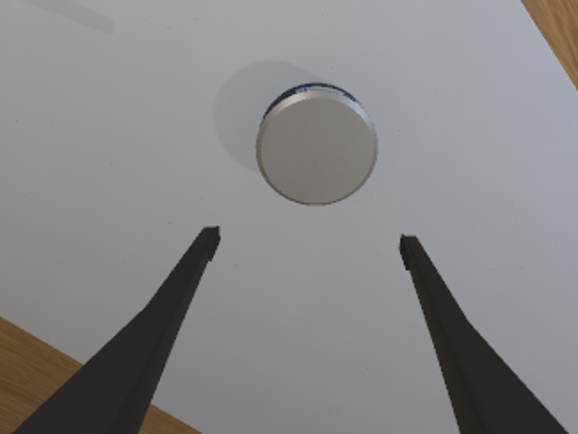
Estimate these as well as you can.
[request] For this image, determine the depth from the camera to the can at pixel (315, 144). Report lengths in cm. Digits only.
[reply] 24.8
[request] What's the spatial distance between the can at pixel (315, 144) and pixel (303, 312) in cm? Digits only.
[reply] 18.5
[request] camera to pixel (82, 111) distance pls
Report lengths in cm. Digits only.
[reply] 27.5
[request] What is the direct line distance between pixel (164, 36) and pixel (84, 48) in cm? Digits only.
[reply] 5.6
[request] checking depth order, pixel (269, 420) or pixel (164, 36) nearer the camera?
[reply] pixel (164, 36)
